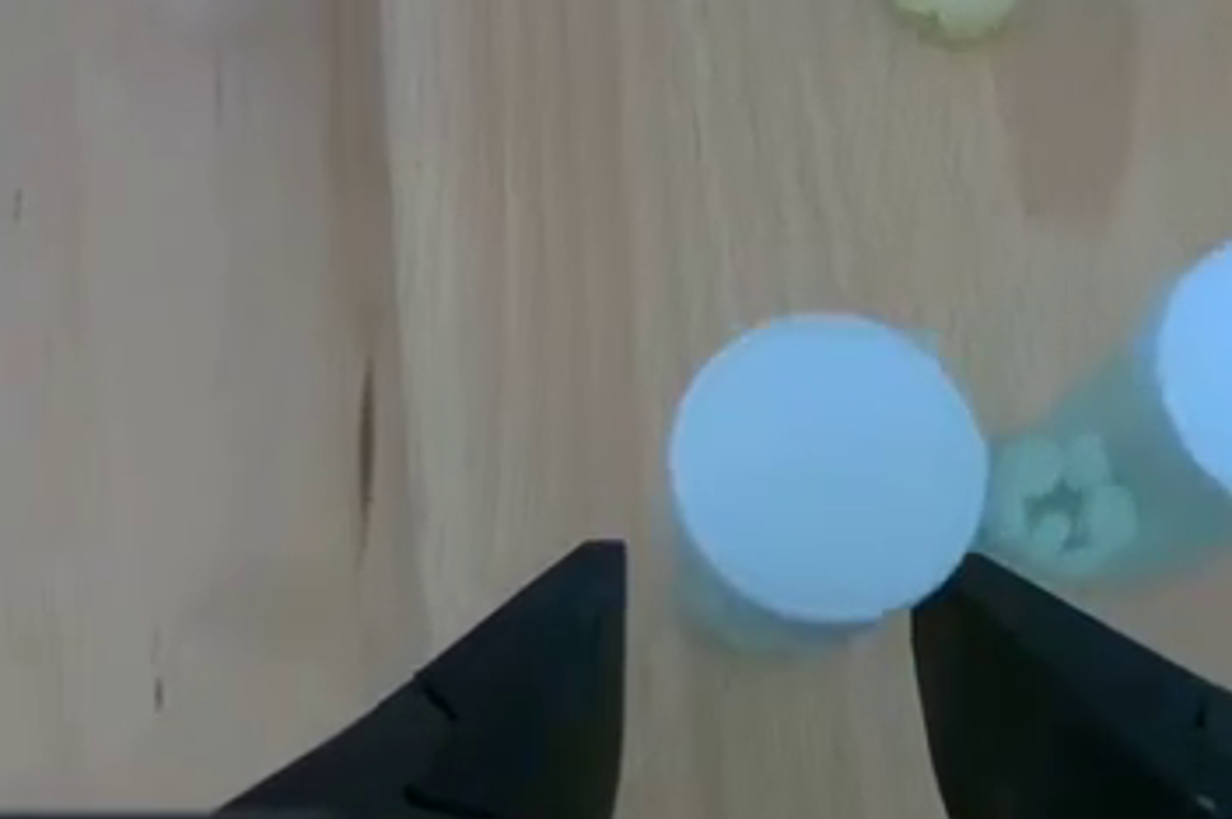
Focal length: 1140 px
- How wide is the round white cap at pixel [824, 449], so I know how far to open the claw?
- About 2.6 cm across.
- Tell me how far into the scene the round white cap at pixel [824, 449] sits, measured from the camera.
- Around 9.4 cm.
